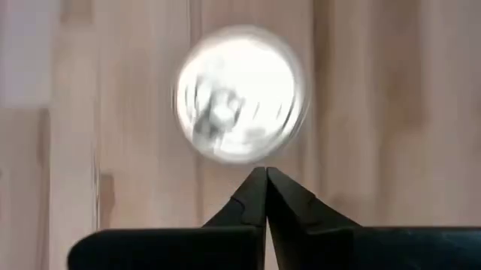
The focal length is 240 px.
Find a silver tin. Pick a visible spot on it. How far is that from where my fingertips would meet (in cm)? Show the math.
Where the fingertips would meet: at (268, 176), depth ≈ 10.9 cm
Silver tin: at (241, 93), depth ≈ 18.1 cm
Forward = object depth - fingertip depth = 18.1 - 10.9 = 7.2 cm
Right of the fingertips ≈ -1.3 cm
Down from the fingertips ≈ -5.0 cm
Straight-line distance = sqrt(forward^2 + right^2 + down^2) = sqrt(7.2^2 + (-1.3)^2 + (-5.0)^2) = 8.9 cm
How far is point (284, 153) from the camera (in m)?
0.190
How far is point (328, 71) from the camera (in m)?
0.190
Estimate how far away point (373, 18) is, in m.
0.189
